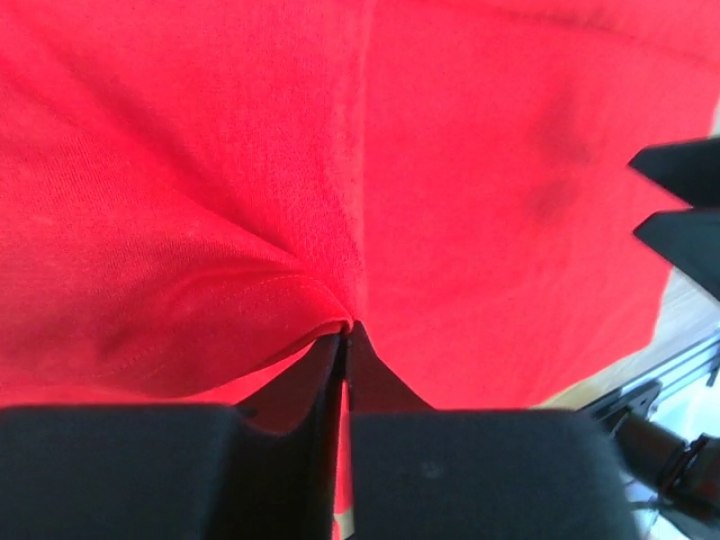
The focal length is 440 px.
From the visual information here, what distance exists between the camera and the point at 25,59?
10.9cm

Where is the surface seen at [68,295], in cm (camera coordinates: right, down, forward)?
(-8.8, 0.6, 13.0)

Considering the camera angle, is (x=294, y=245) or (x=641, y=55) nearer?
(x=294, y=245)

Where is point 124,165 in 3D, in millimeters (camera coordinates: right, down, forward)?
(-70, -32, 128)

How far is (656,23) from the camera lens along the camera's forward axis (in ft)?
0.867

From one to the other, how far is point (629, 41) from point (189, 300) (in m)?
0.280

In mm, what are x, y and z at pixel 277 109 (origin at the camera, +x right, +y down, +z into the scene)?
(-29, -56, 149)

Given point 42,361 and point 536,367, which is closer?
point 42,361

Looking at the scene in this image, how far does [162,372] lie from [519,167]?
200mm

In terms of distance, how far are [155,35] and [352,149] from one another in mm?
78

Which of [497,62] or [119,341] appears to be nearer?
[119,341]

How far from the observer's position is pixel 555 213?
0.901 ft

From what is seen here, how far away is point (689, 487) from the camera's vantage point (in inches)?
15.30

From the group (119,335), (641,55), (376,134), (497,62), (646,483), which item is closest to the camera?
(119,335)

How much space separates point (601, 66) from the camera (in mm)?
250

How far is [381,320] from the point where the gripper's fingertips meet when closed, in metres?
0.072

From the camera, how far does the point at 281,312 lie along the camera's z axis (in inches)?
6.11

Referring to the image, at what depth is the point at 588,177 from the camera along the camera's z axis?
0.282 metres

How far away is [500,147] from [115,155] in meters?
0.176

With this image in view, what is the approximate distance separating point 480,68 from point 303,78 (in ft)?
0.304

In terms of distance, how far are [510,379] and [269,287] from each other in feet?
0.733

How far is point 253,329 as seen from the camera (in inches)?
6.08

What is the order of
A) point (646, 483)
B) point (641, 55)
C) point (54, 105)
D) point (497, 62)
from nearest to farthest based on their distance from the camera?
point (54, 105) → point (497, 62) → point (641, 55) → point (646, 483)

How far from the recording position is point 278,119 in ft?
0.492

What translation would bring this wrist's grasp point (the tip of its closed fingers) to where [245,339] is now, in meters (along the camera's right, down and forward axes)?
(-0.035, 0.004, 0.006)

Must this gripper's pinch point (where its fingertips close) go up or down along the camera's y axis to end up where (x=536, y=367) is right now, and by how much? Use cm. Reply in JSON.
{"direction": "down", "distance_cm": 5.1}

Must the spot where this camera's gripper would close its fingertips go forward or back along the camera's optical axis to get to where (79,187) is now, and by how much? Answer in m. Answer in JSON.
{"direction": "back", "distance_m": 0.027}
